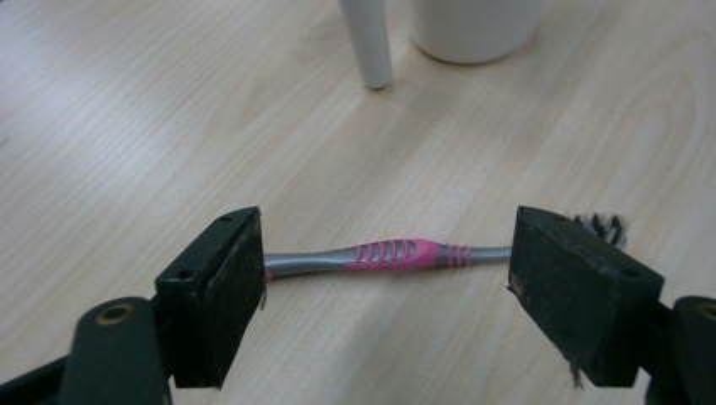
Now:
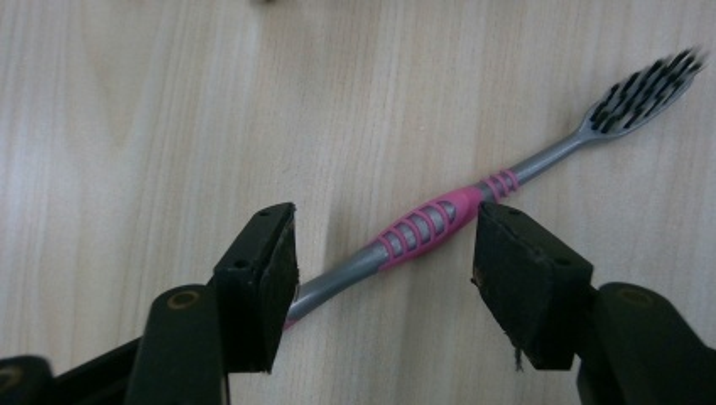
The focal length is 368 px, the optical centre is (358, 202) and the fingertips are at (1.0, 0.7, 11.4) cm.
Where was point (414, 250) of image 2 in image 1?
[376, 264]
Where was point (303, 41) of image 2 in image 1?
[381, 118]
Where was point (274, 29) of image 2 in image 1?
[368, 105]
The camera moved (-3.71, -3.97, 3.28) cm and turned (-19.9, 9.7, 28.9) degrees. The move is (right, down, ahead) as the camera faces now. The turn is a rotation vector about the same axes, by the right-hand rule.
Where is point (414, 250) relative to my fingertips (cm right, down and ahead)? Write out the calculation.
In image 1: (376, 264)
Lens distortion: small
Without the rotation = (376, 264) rotated by (19.9, -9.7, -28.9) degrees = (311, 139)
Disparity in y = 139 - 250 = -111 px
Pixels from centre = 139 - 202 = -63 px
Depth = (focal length * move down - pixels from centre * move ahead) / disparity = (368 * (-3.97) - (-63) * 3.28) / (-111) = (-1460.96 - (-206.64)) / (-111) = -1254.32 / (-111) = 11.3 cm
Right of the camera = (x - centre x) * depth / focal length = (414 - 358) * 11.3 / 368 = 1.7 cm
Down from the camera = (y - centre y) * depth / focal length = (250 - 202) * 11.3 / 368 = 1.5 cm
From the fingertips = (right, down, depth) - fingertips = (1.7, 1.5, 11.3) - (1.0, 0.7, 11.4) = (0.7, 0.8, -0.1) cm
Between the fingers? yes
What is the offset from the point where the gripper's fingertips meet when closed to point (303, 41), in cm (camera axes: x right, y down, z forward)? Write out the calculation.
In image 1: (381, 118)
Lens distortion: small
Without the rotation = (381, 118) rotated by (19.9, -9.7, -28.9) degrees = (232, -15)
Disparity in x = 232 - 303 = -71 px
Pixels from centre = 232 - 358 = -126 px
Depth = (focal length * move right - pixels from centre * move ahead) / disparity = (368 * (-3.71) - (-126) * 3.28) / (-71) = (-1365.28 - (-413.28)) / (-71) = -952 / (-71) = 13.4 cm
Right of the camera = (x - centre x) * depth / focal length = (303 - 358) * 13.4 / 368 = -2.0 cm
Down from the camera = (y - centre y) * depth / focal length = (41 - 202) * 13.4 / 368 = -5.9 cm
From the fingertips = (right, down, depth) - fingertips = (-2.0, -5.9, 13.4) - (1.0, 0.7, 11.4) = (-3.0, -6.6, 2.0) cm
Between the fingers? no
